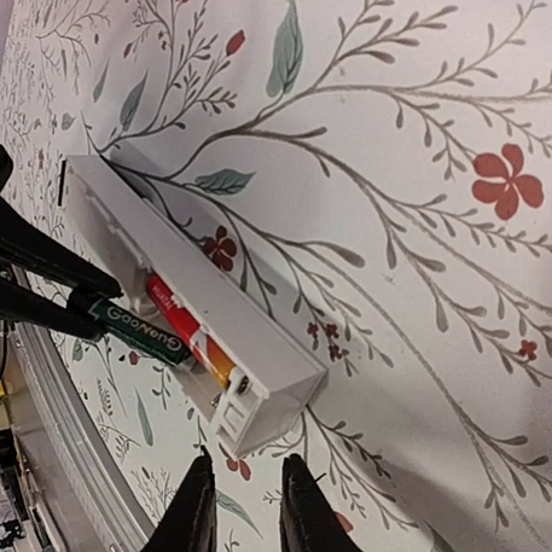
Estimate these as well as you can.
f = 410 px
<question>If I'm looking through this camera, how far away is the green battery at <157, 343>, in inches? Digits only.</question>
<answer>4.4</answer>
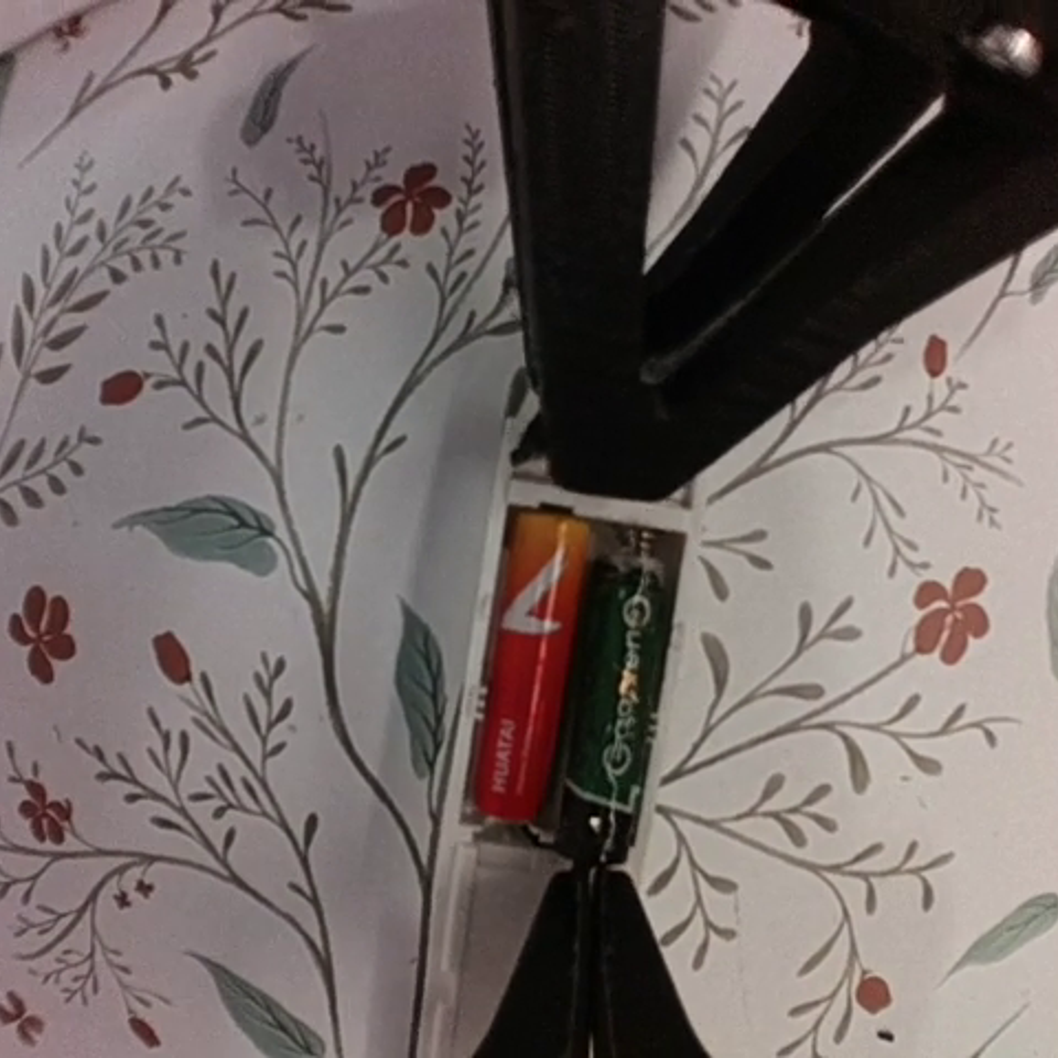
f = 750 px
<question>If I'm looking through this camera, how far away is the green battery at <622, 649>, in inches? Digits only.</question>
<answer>3.7</answer>
